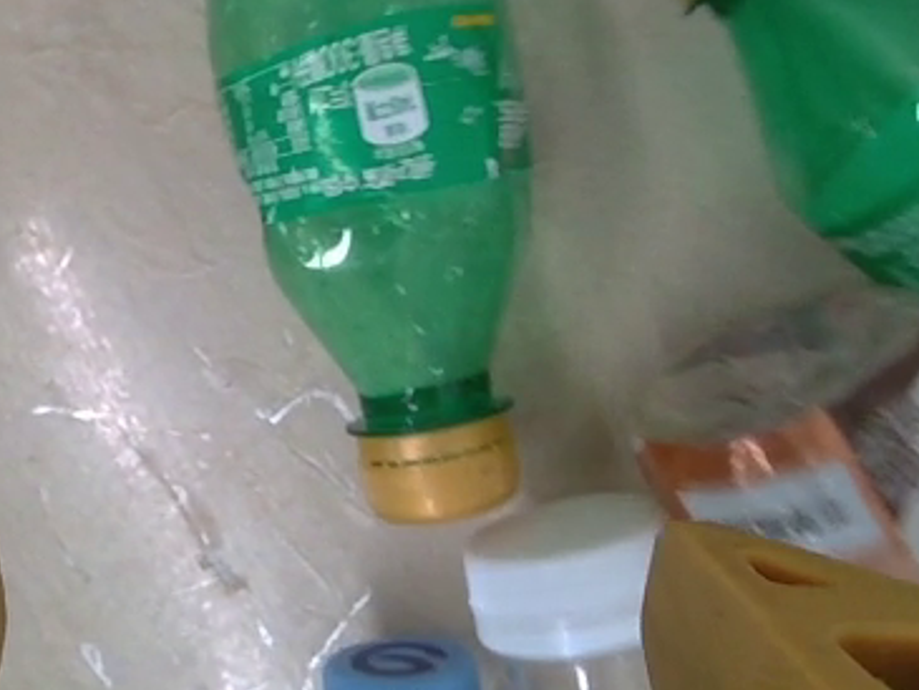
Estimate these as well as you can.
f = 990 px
### If this image were projected onto a thin translucent screen, which side of the white cap at pixel (575,570) would the green bottle at pixel (361,117) seem to be on, left or right, to someone standing behind the screen?
right

### If the photo is revealed on screen with a downward wipe, which of the white cap at pixel (575,570) or the green bottle at pixel (361,117) shows up first?
the green bottle

### Would the claim 'the green bottle at pixel (361,117) sits to the left of the white cap at pixel (575,570) from the camera's view' be accurate?
yes

